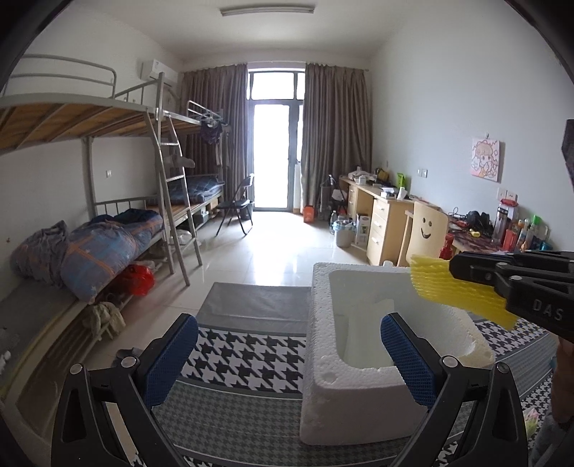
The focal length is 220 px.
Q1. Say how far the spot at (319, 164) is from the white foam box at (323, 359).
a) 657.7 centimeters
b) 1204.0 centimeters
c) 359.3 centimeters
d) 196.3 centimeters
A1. c

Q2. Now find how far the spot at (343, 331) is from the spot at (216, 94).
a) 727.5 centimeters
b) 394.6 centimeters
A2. b

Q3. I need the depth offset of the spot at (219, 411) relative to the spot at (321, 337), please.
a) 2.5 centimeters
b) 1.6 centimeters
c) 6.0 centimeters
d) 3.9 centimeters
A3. c

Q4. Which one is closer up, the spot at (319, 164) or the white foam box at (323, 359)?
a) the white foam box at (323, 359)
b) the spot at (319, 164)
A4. a

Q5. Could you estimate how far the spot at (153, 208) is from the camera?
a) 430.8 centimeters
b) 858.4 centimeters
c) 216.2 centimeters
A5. c

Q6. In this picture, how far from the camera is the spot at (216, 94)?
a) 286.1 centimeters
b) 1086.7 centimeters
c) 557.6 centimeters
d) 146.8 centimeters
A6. a

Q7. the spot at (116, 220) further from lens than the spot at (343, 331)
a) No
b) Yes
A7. b

